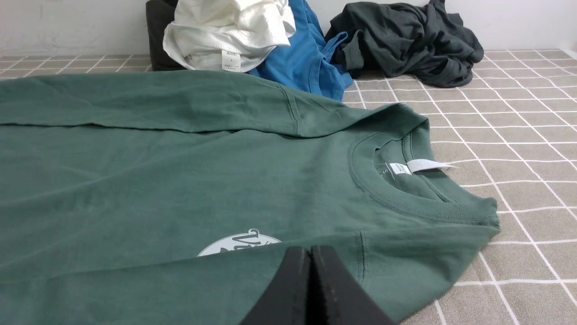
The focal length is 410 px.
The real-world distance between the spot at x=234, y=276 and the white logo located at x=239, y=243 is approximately 0.036m.
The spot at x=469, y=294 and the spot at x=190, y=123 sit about 0.356m from each other.
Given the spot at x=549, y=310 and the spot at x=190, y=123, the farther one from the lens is the spot at x=190, y=123.
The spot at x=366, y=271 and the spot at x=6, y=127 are 0.484m apart.
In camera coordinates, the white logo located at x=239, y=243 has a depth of 0.339m.
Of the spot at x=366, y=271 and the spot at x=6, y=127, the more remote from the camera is the spot at x=6, y=127.
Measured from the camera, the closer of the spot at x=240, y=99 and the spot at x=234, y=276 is the spot at x=234, y=276.
